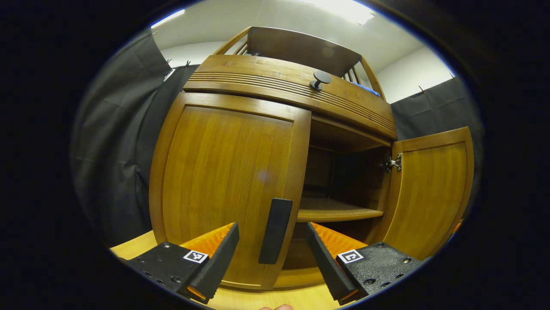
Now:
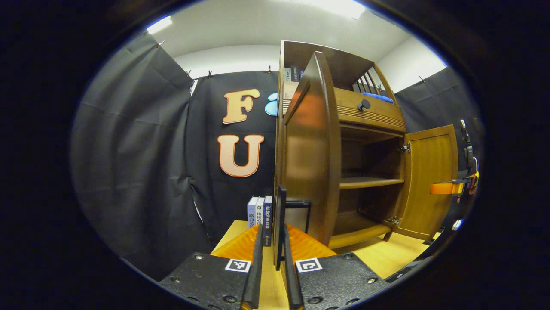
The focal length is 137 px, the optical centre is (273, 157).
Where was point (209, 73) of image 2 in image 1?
[187, 63]
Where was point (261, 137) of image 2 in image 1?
hidden
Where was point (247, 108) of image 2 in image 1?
hidden
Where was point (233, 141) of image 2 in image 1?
hidden
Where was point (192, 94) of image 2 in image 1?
[164, 81]
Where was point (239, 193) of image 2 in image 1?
hidden
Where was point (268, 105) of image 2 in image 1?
hidden
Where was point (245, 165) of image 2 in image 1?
hidden
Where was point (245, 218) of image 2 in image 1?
hidden
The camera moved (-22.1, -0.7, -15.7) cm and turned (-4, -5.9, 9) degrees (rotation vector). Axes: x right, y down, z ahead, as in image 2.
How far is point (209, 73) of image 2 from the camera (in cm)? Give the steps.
In image 1: (187, 63)
Lens distortion: too large to triangulate
Depth ≈ 88.4 cm
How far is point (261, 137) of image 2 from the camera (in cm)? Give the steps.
In image 1: hidden, so can't triangulate
Depth ≈ 87.4 cm
